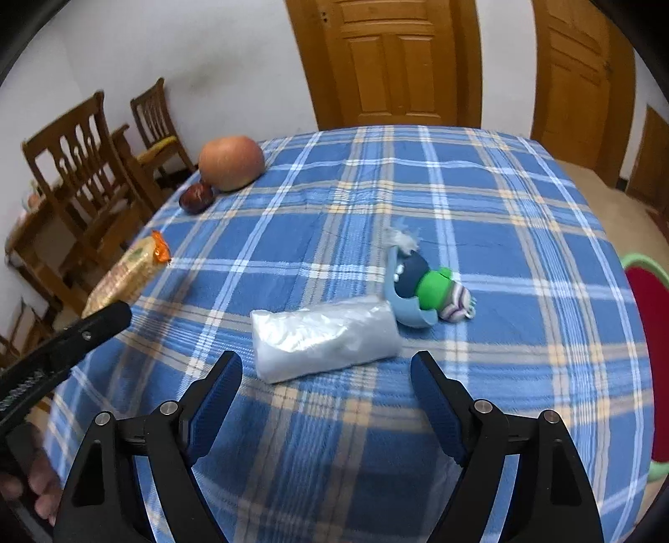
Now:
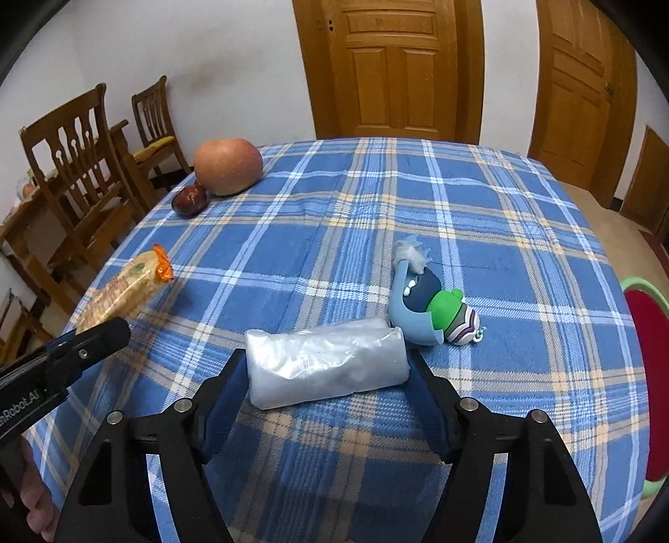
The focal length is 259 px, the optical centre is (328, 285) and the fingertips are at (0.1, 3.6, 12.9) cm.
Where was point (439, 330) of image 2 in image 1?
[431, 309]
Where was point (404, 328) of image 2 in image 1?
[394, 308]
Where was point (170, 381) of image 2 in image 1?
[185, 365]
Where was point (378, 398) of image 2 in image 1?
[377, 369]
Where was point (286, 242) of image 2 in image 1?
[289, 231]
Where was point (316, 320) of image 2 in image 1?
[319, 300]
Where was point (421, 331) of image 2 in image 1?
[411, 315]
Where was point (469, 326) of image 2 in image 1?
[458, 306]
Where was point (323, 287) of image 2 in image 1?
[324, 270]
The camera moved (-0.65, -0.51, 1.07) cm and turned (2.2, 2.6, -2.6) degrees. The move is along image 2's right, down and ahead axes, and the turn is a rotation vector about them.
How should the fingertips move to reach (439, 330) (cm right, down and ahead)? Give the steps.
Same point in image 1: (431, 309)
Lens distortion: too large to triangulate
Depth by eye ≈ 11.3 cm
Right of the camera ≈ 5.2 cm
Down from the camera ≈ 2.1 cm
Offset = (right, down, depth) − fingertips = (5.2, 2.1, 11.3) − (0.1, 3.6, 12.9) = (5.1, -1.5, -1.6) cm
Between the fingers? no
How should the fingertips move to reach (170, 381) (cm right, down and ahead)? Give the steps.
Same point in image 1: (185, 365)
Lens distortion: too large to triangulate
Depth by eye ≈ 12.8 cm
Right of the camera ≈ -9.6 cm
Down from the camera ≈ 5.8 cm
Offset = (right, down, depth) − fingertips = (-9.6, 5.8, 12.8) − (0.1, 3.6, 12.9) = (-9.7, 2.2, -0.1) cm
Between the fingers? no
